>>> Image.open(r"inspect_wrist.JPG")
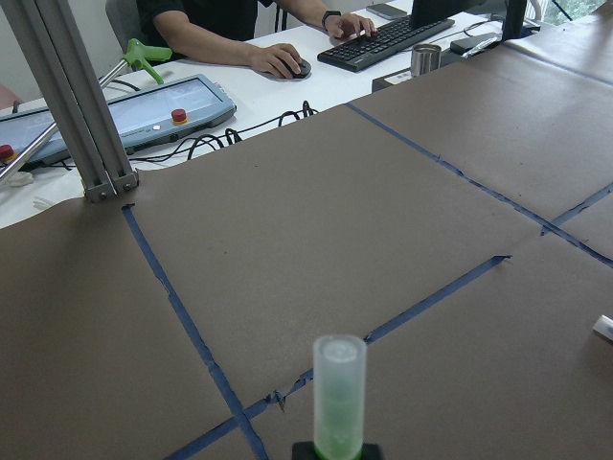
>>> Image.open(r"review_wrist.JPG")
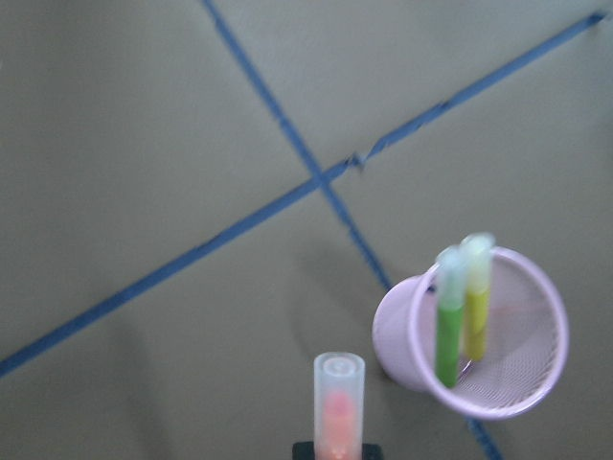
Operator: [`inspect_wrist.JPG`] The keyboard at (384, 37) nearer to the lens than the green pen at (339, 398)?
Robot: No.
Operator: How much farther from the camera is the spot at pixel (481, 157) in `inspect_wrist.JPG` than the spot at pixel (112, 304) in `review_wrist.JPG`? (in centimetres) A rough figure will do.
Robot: 30
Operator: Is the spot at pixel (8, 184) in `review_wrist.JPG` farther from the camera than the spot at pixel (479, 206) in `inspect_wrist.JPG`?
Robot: No.
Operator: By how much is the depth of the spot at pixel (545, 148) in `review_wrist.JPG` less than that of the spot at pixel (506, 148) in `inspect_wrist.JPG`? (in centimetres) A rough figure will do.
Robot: 26
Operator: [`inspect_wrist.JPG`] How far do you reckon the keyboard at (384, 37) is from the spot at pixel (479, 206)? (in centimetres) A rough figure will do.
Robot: 83
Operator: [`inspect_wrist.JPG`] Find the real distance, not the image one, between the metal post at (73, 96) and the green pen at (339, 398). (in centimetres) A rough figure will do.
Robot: 51
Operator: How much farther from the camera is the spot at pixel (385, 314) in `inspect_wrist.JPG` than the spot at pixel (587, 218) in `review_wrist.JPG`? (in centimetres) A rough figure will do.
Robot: 6
